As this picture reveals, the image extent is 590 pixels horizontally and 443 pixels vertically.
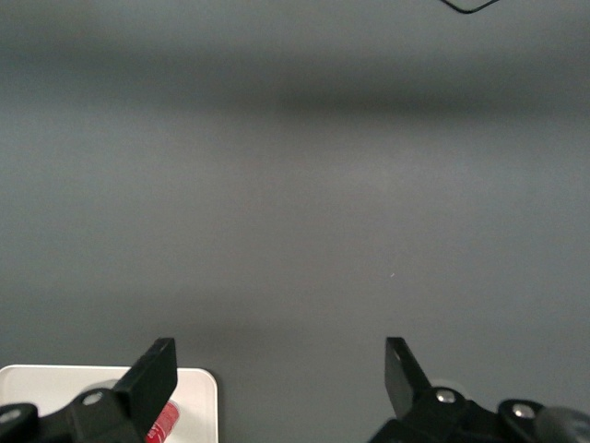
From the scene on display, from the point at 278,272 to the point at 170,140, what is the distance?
279 millimetres

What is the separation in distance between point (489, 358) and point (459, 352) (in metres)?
0.050

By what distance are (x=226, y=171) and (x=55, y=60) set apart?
0.336m

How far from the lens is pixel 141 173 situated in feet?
1.907

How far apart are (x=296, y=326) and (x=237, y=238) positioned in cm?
17.4

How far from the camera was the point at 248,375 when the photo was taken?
588 millimetres

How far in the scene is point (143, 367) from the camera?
11.7 centimetres

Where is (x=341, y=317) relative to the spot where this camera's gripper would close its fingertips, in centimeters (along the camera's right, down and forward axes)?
(7.9, 10.4, 42.7)

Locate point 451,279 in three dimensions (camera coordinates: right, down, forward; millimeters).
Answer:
(248, 93, 577)

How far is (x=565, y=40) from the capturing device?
0.563 m

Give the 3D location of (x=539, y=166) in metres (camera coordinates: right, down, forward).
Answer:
(0.389, -0.090, 0.569)

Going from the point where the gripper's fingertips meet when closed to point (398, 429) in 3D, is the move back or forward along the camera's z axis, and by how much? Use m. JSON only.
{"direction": "back", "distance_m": 0.079}

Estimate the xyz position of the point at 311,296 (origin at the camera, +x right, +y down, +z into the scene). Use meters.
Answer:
(0.020, 0.122, 0.583)

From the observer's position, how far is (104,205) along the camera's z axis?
584mm

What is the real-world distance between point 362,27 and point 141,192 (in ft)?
1.472

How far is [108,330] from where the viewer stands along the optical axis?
0.591 m

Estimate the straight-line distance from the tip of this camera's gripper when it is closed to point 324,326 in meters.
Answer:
0.447

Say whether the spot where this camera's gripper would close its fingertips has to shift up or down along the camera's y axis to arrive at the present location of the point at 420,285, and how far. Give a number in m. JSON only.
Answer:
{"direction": "down", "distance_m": 0.050}

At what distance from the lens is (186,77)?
575 millimetres

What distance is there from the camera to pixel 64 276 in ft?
1.933

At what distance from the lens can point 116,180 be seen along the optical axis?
58.2 centimetres

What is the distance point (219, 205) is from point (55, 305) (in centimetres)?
32.6
